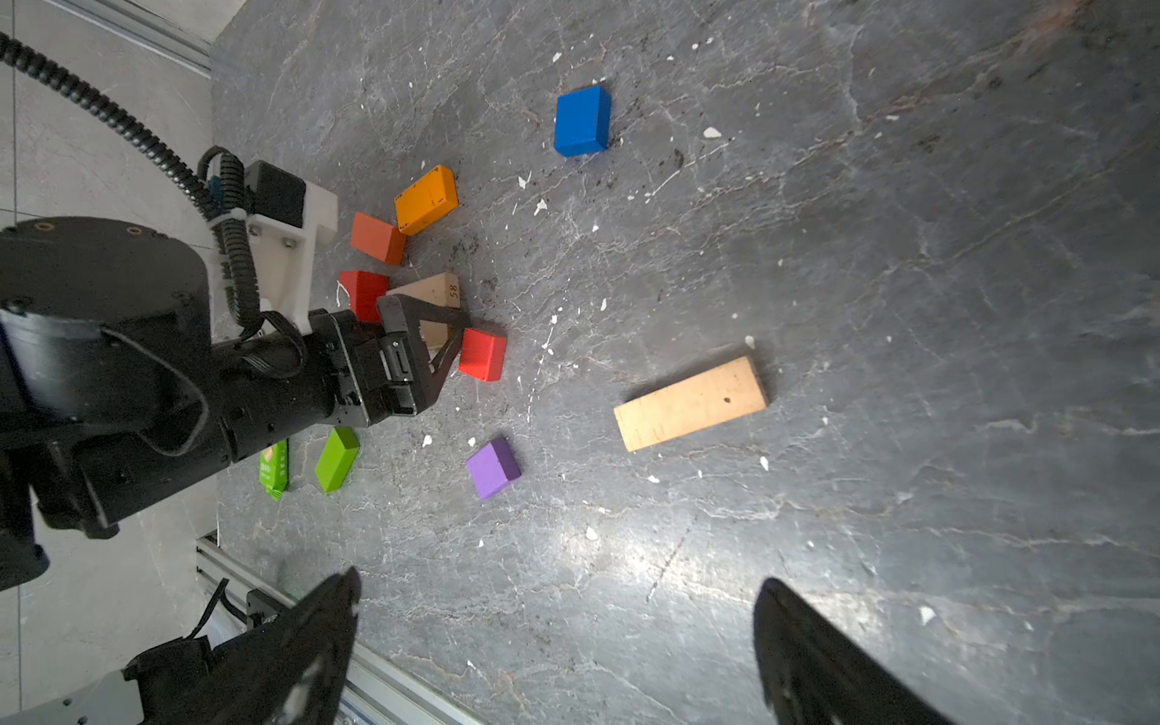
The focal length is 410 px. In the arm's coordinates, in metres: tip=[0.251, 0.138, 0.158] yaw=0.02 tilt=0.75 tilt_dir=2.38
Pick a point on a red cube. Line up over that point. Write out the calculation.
Red cube: at (481, 354)
Going straight down, the gripper lands at: (705, 471)
Gap right in the image ≈ -0.146 m
Gap up in the image ≈ 0.063 m
Image right, in the arm's axes = (cos(yaw), sin(yaw)) = (cos(0.02), sin(0.02)) = (1.000, 0.020)
Image up, in the arm's axes = (-sin(yaw), cos(yaw)) = (-0.020, 1.000)
Move = gap right × image right + gap up × image up = -0.146 × (1.000, 0.020) + 0.063 × (-0.020, 1.000) = (-0.147, 0.060) m
New position = tip + move = (0.251, 0.138) + (-0.147, 0.060) = (0.104, 0.198) m
Length of the move = √((-0.147)² + 0.060²) = 0.159 m
Lined up before the move (within 0.02 m)? 0.159 ≥ 0.02, so no
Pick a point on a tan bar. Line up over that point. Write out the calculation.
Tan bar: at (454, 291)
Going straight down, the gripper lands at: (705, 471)
Gap right in the image ≈ -0.182 m
Gap up in the image ≈ 0.111 m
Image right, in the arm's axes = (cos(yaw), sin(yaw)) = (cos(0.02), sin(0.02)) = (1.000, 0.020)
Image up, in the arm's axes = (-sin(yaw), cos(yaw)) = (-0.020, 1.000)
Move = gap right × image right + gap up × image up = -0.182 × (1.000, 0.020) + 0.111 × (-0.020, 1.000) = (-0.184, 0.107) m
New position = tip + move = (0.251, 0.138) + (-0.184, 0.107) = (0.067, 0.245) m
Length of the move = √((-0.184)² + 0.107²) = 0.213 m
Lined up before the move (within 0.02 m)? 0.213 ≥ 0.02, so no
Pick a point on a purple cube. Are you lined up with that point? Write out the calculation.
Purple cube: at (493, 466)
Going straight down, the gripper lands at: (705, 471)
Gap right in the image ≈ -0.136 m
Gap up in the image ≈ -0.009 m
Image right, in the arm's axes = (cos(yaw), sin(yaw)) = (cos(0.02), sin(0.02)) = (1.000, 0.020)
Image up, in the arm's axes = (-sin(yaw), cos(yaw)) = (-0.020, 1.000)
Move = gap right × image right + gap up × image up = -0.136 × (1.000, 0.020) + (-0.009) × (-0.020, 1.000) = (-0.136, -0.012) m
New position = tip + move = (0.251, 0.138) + (-0.136, -0.012) = (0.115, 0.126) m
Length of the move = √((-0.136)² + (-0.012)²) = 0.137 m
Lined up (within 0.02 m)? 0.137 ≥ 0.02, so no
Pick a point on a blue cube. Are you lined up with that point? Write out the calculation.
Blue cube: at (581, 122)
Going straight down, the gripper lands at: (705, 471)
Gap right in the image ≈ -0.062 m
Gap up in the image ≈ 0.189 m
Image right, in the arm's axes = (cos(yaw), sin(yaw)) = (cos(0.02), sin(0.02)) = (1.000, 0.020)
Image up, in the arm's axes = (-sin(yaw), cos(yaw)) = (-0.020, 1.000)
Move = gap right × image right + gap up × image up = -0.062 × (1.000, 0.020) + 0.189 × (-0.020, 1.000) = (-0.066, 0.188) m
New position = tip + move = (0.251, 0.138) + (-0.066, 0.188) = (0.185, 0.326) m
Length of the move = √((-0.066)² + 0.188²) = 0.199 m
Lined up (within 0.02 m)? 0.199 ≥ 0.02, so no
